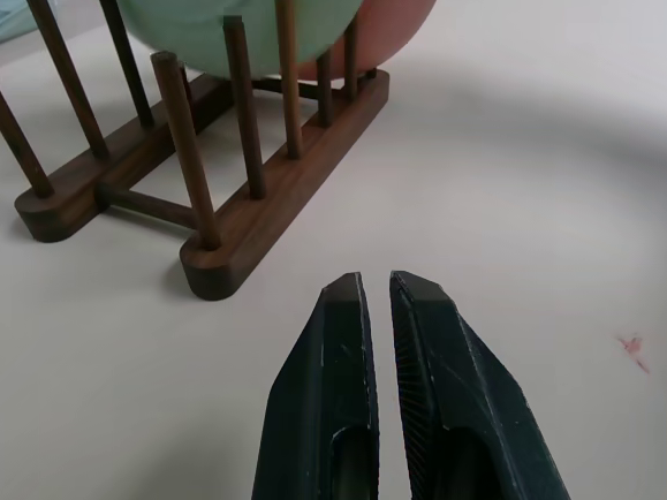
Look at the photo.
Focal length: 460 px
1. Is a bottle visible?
no
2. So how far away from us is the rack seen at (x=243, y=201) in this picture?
21.3 cm
